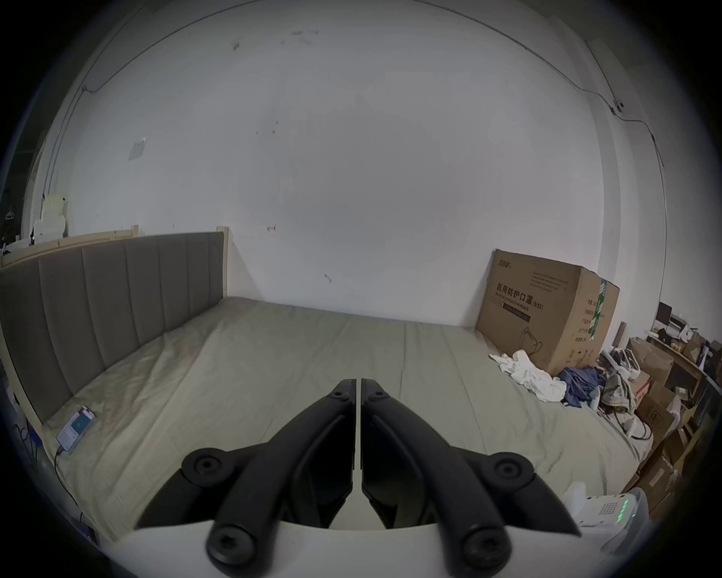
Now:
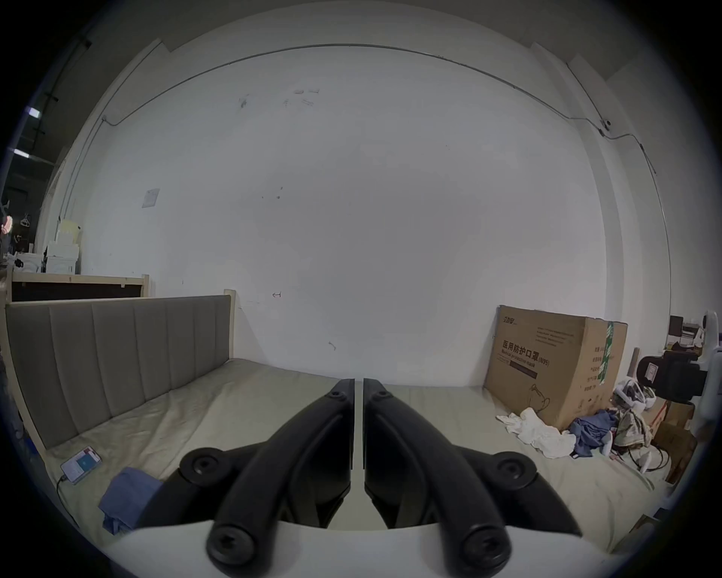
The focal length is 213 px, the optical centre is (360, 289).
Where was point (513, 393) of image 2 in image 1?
[505, 336]
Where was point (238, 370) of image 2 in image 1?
[233, 307]
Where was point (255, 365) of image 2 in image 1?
[249, 302]
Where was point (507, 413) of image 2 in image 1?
[499, 353]
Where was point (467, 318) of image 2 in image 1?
[463, 257]
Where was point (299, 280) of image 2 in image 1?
[295, 212]
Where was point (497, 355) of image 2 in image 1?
[490, 297]
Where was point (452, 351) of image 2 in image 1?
[447, 289]
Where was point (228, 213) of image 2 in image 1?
[220, 149]
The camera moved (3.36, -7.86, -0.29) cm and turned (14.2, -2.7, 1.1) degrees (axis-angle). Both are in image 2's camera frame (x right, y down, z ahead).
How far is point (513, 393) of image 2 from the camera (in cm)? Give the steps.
In image 1: (505, 336)
Lens distortion: too large to triangulate
Depth by eye ≈ 80.6 cm
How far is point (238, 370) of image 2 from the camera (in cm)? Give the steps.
In image 1: (233, 307)
Lens distortion: too large to triangulate
Depth by eye ≈ 92.2 cm
